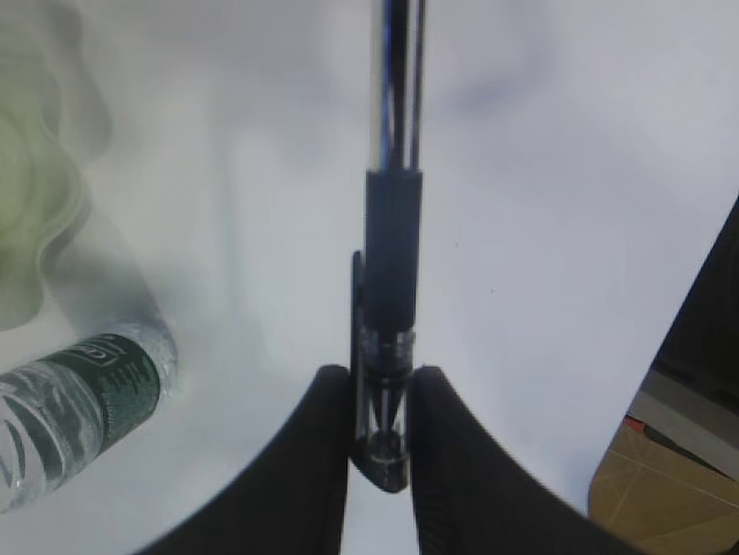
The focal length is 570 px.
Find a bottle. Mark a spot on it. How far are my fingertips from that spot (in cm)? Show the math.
Where the fingertips would meet: pixel (380, 408), depth ≈ 12.0 cm
Bottle: pixel (73, 401), depth ≈ 27.3 cm
Ahead = object depth - fingertip depth = 27.3 - 12.0 = 15.3 cm
Right of the fingertips ≈ -14.3 cm
Down from the fingertips ≈ 3.6 cm
Distance = sqrt(ahead^2 + right^2 + down^2) = sqrt(15.3^2 + (-14.3)^2 + 3.6^2) = 21.2 cm
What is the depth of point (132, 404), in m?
0.309
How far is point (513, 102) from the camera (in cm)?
31.0
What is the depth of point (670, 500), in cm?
102.7
